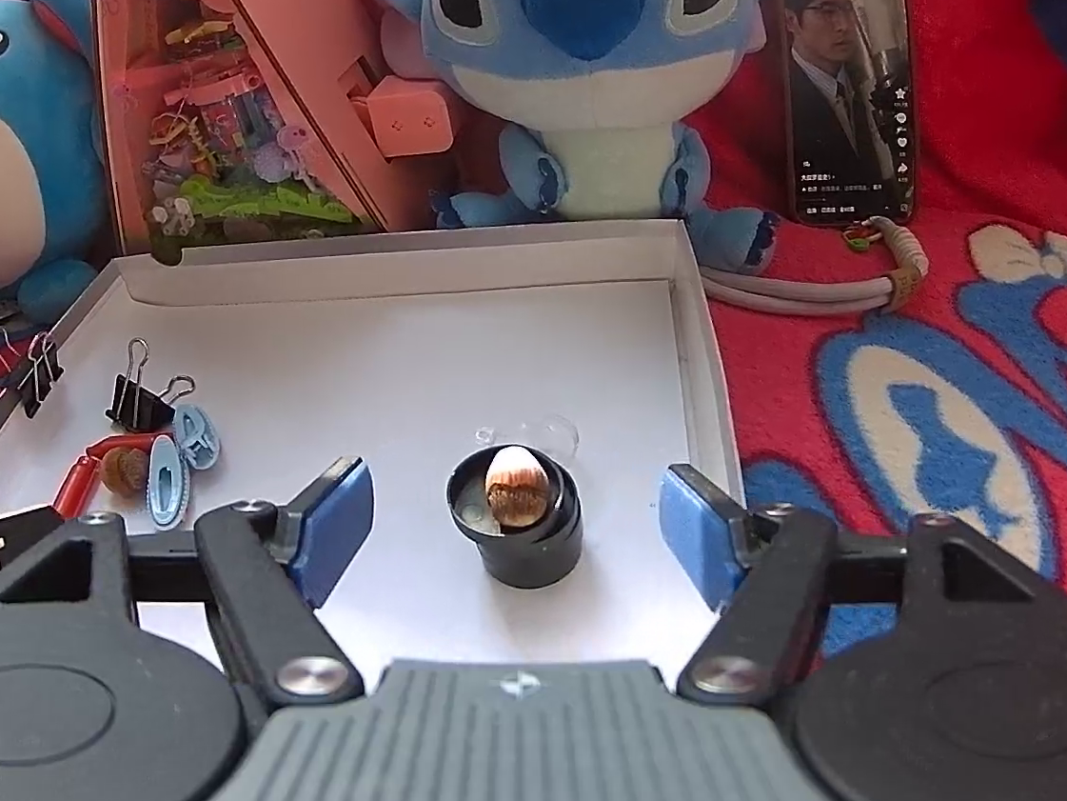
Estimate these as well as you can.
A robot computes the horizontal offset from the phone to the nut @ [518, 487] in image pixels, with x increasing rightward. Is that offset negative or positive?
negative
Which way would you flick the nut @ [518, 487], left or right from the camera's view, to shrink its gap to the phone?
right
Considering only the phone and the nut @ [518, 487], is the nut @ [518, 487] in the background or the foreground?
the foreground
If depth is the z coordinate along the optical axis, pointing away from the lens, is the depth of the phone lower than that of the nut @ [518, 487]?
no
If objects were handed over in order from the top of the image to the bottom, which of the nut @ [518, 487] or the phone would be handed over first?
the phone
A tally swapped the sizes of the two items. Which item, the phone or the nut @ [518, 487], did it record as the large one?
the nut
